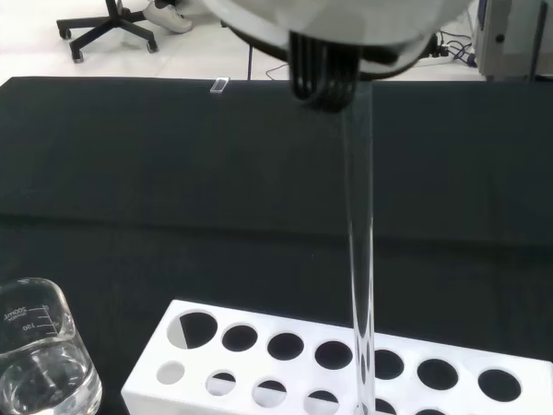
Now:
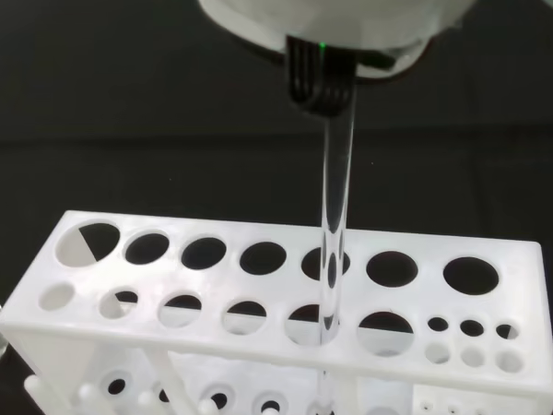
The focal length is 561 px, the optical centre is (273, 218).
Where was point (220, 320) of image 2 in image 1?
[303, 404]
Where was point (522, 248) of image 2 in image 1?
[539, 366]
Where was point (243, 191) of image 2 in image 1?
[297, 283]
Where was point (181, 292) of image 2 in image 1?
[269, 378]
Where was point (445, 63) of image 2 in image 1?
[471, 182]
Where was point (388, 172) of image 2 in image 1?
[422, 278]
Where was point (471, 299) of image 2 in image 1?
[499, 404]
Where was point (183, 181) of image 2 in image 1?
[245, 269]
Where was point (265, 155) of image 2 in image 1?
[315, 252]
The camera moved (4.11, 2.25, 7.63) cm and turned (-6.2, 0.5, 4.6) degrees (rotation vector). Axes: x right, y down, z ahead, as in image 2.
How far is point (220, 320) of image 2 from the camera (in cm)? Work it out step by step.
In image 1: (303, 404)
Lens distortion: small
Without the rotation = (303, 404) rotated by (6.2, -0.5, -4.6) degrees = (309, 336)
Shift in x = 309 - 220 = 89 px
Pixels from centre = 309 - 273 = 36 px
Depth = (focal length * move right - pixels from centre * move ahead) / shift = (561 * 4.11 - 36 * 7.63) / 89 = (2305.71 - 274.68) / 89 = 2031.03 / 89 = 22.8 cm
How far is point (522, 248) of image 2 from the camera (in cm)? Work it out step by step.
In image 1: (539, 366)
Lens distortion: small
Without the rotation = (539, 366) rotated by (6.2, -0.5, -4.6) degrees = (536, 281)
Shift in y = 281 - 248 = 33 px
Pixels from centre = 281 - 218 = 63 px
Depth = (focal length * move down - pixels from centre * move ahead) / shift = (561 * 2.25 - 63 * 7.63) / 33 = (1262.25 - 480.69) / 33 = 781.56 / 33 = 23.7 cm
